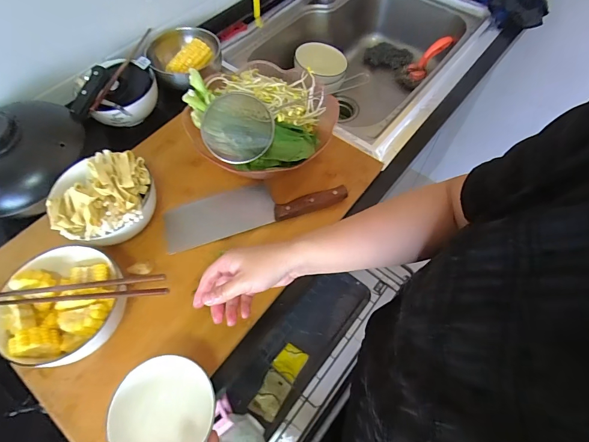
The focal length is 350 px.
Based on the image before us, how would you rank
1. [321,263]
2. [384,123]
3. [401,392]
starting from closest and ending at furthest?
[401,392]
[321,263]
[384,123]

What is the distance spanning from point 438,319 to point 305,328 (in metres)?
0.573

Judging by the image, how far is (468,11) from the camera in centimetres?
90.5

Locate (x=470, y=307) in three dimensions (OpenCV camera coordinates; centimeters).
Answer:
(11.3, 5.5, 22.6)

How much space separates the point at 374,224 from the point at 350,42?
0.814 m

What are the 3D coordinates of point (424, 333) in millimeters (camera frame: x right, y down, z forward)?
(91, 79, 247)

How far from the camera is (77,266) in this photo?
48.0 cm

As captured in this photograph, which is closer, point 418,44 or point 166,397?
point 166,397

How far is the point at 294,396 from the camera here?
73.2 centimetres

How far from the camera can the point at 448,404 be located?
20.1 centimetres

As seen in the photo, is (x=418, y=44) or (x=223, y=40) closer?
(x=223, y=40)

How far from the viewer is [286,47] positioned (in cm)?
92.4

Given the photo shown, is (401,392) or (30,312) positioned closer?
(401,392)

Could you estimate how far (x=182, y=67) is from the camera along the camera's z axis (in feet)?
2.292

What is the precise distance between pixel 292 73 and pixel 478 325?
54.1 centimetres

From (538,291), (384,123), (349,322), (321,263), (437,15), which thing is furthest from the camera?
(437,15)

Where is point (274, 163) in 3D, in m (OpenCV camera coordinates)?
(-0.031, -0.089, 0.540)

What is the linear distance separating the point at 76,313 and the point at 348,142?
502mm

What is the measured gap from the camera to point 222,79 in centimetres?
59.9

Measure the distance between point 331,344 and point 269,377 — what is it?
5.97 inches

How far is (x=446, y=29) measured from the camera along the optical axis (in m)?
0.947

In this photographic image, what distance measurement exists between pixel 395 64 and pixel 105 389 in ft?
3.420

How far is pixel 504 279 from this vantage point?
0.721 feet
